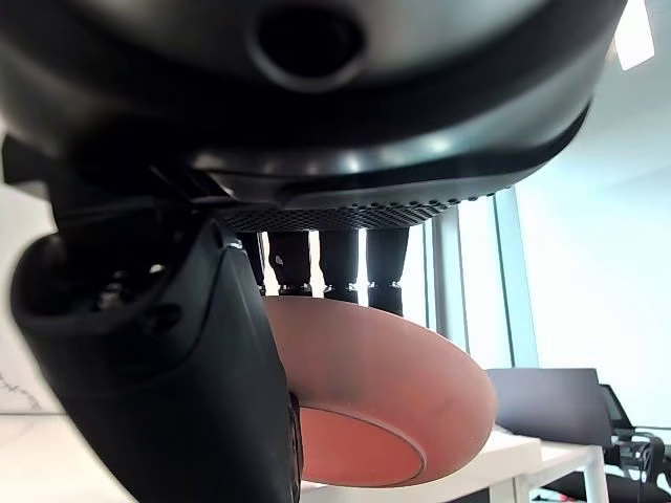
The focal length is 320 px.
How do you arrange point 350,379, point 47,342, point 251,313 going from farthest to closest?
point 350,379, point 251,313, point 47,342

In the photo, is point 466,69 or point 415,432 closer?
point 466,69

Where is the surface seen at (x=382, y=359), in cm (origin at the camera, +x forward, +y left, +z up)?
(12.1, -1.8, -3.7)

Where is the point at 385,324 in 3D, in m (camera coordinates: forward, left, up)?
(0.122, -0.019, -0.024)

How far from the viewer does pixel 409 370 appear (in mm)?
122

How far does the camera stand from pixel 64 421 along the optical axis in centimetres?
39.3

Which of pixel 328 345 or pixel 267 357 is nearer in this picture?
pixel 267 357

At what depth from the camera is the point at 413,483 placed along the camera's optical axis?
0.159 m

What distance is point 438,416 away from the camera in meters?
0.125

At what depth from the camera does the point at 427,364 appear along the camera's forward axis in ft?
0.404

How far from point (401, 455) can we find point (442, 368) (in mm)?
63

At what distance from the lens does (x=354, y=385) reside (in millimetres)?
119

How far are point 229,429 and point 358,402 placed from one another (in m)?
0.067

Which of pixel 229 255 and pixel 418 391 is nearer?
pixel 229 255

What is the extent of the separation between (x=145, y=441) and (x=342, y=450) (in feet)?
0.463

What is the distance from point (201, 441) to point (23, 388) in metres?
0.686

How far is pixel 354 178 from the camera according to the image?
5.8 centimetres

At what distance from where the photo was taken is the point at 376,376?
0.395ft

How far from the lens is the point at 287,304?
0.125 m

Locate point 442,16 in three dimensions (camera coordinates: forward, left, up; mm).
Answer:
(40, -14, 31)

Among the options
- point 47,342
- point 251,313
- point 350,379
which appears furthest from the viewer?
point 350,379

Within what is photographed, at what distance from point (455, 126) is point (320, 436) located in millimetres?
164

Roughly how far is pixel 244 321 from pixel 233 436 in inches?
0.87
